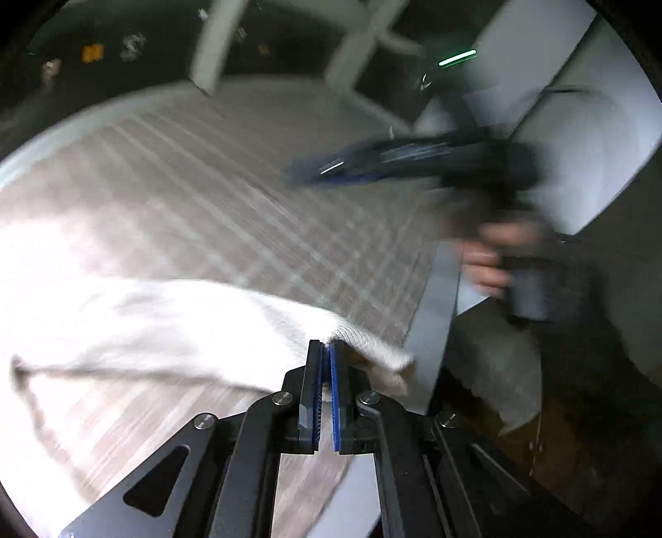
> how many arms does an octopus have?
An octopus has eight arms.
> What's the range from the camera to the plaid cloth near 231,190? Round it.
About 33 cm.
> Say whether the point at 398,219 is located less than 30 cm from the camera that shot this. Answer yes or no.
no
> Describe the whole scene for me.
A black two-jaw gripper reaches in from the bottom toward a whitish cloth lying on a checked, brownish-grey surface with a pale rim. On the right, a blurred hand holds a dark device with a small green light. The background along the top is dark with pale frame-like bars.
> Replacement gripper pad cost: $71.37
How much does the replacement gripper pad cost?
It costs $71.37.
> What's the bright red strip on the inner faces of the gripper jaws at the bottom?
The strip on the inner faces of those jaws is blue, not red.
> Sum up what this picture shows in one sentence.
A wrist-camera view of a black gripper at the edge of a pale cloth on a checked surface, with a motion-blurred hand and dark device to the right.
